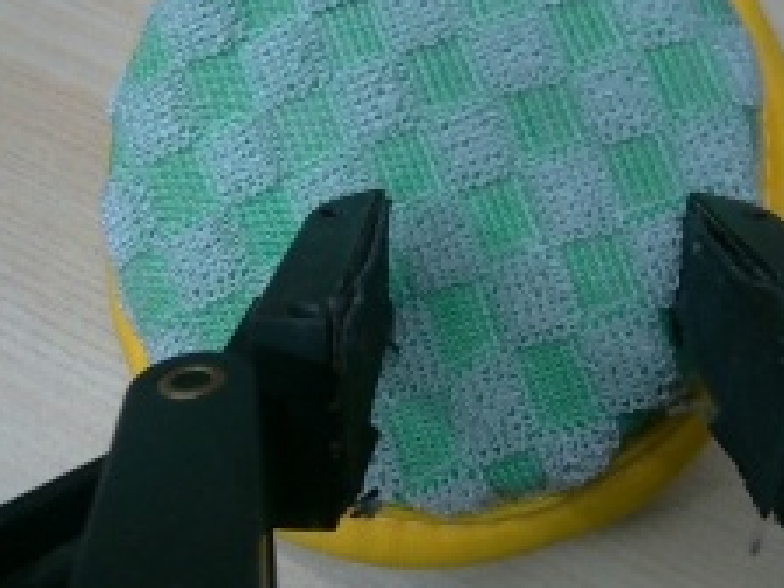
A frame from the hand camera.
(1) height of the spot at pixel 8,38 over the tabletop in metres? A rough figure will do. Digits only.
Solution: 0.00
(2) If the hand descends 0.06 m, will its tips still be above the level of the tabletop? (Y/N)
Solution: N
